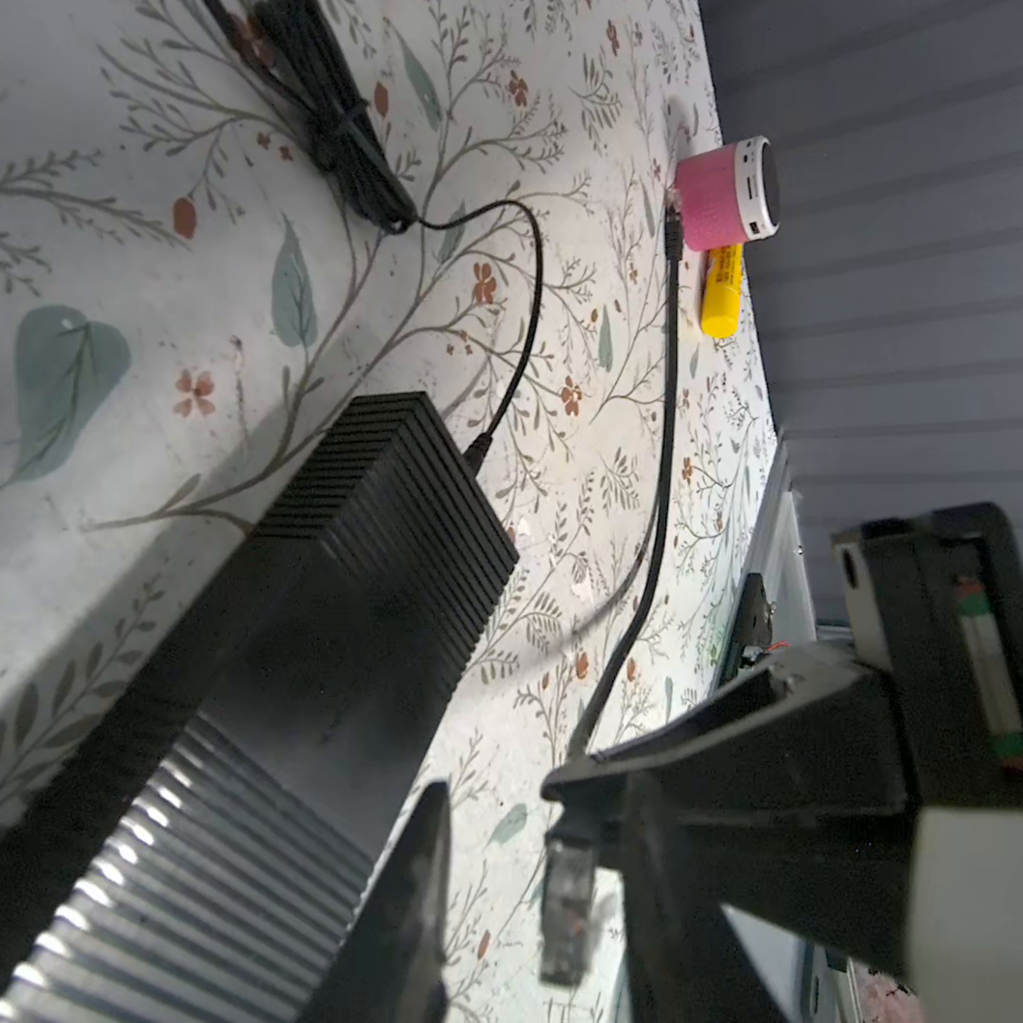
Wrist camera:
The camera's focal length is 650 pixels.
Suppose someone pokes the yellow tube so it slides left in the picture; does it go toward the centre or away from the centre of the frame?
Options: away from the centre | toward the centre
toward the centre

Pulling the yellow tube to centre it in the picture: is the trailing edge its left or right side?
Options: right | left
right

